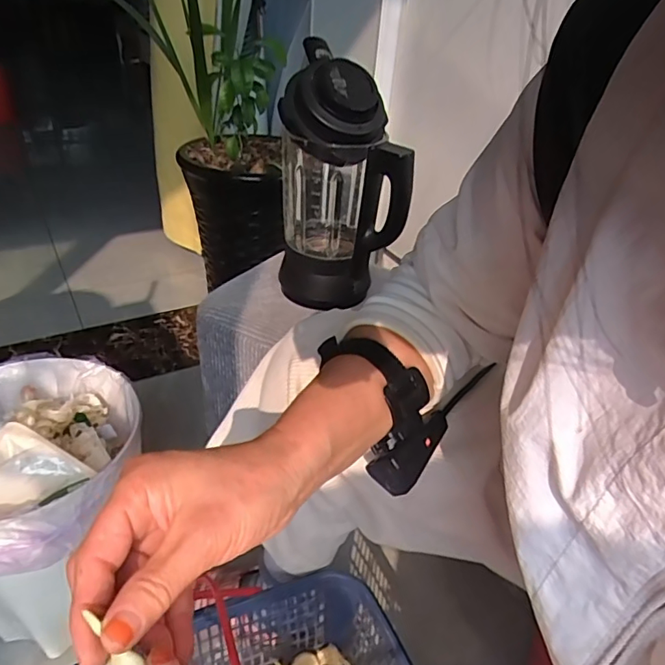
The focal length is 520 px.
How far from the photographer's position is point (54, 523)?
47.6 cm

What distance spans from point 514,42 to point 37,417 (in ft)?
2.930

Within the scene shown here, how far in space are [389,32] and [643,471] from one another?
89.8 cm

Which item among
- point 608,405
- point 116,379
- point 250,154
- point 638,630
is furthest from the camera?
point 250,154

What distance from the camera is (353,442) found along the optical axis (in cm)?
32.3

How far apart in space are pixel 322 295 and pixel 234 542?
21.87 inches

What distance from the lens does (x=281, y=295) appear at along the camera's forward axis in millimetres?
808

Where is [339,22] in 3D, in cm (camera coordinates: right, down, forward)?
(1.6, -64.4, 107.1)

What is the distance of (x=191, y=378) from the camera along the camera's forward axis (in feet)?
3.513

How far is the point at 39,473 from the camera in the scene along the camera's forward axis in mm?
506

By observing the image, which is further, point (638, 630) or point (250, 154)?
point (250, 154)

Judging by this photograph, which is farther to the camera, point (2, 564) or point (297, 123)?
point (297, 123)

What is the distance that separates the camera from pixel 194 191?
983 mm

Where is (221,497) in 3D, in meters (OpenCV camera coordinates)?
(-0.054, 0.080, 0.251)

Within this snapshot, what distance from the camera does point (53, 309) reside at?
3.984ft

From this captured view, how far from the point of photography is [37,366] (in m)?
0.633

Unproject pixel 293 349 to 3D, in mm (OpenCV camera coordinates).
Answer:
(-33, 15, 438)

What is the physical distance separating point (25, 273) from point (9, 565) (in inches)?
42.80

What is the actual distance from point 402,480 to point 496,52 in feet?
2.554

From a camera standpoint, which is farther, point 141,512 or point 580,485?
point 141,512

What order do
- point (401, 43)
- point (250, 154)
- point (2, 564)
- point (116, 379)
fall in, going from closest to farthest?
point (2, 564)
point (116, 379)
point (401, 43)
point (250, 154)

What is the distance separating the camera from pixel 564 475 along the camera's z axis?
0.213m

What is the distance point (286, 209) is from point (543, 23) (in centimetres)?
52.6
